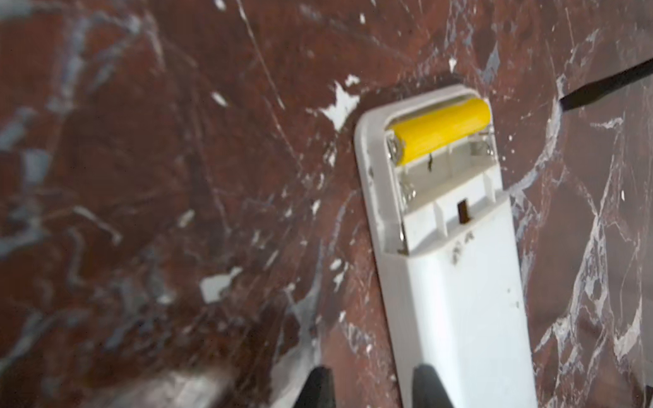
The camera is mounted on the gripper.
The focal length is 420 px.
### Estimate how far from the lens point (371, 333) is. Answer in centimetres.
It's roughly 12.5 cm from the lens.

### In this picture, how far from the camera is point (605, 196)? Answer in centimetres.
Somewhere near 24.0 cm.

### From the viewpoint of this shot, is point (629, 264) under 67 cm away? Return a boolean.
true

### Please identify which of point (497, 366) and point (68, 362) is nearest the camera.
The nearer one is point (68, 362).

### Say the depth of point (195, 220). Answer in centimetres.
I'd say 9.1 cm.

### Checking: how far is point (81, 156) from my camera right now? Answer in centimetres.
Depth: 7.7 cm.

